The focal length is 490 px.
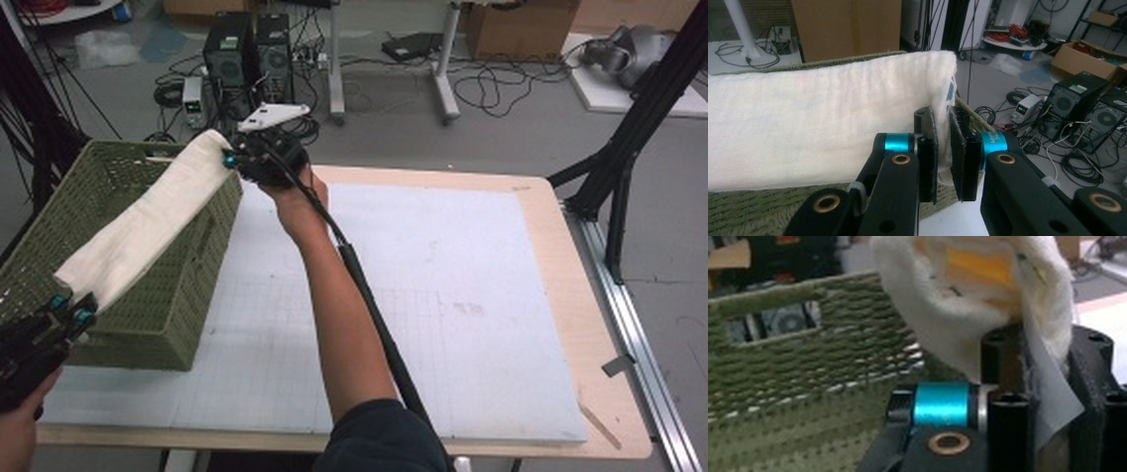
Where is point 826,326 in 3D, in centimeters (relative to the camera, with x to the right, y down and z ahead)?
(-8.2, -2.5, 47.4)

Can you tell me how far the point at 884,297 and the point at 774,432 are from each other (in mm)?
155

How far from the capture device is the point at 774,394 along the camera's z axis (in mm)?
485

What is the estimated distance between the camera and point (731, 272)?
270.9 cm

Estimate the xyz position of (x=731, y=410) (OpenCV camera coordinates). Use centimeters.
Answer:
(-16.7, 5.1, 47.9)

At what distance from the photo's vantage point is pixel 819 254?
287.5 cm

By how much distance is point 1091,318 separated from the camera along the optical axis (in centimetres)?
60.1

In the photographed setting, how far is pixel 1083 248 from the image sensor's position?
9.698ft

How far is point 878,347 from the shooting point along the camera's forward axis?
1.616 ft

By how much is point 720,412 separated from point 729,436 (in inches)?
1.36

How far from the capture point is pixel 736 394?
0.476 m

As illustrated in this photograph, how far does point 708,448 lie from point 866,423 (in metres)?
0.131

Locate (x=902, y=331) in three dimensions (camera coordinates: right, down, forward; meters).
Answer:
(-0.012, -0.022, 0.492)

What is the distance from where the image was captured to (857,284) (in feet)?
1.537

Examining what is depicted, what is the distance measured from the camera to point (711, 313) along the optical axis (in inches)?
17.68

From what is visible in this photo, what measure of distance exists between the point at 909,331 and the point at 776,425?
0.149 meters
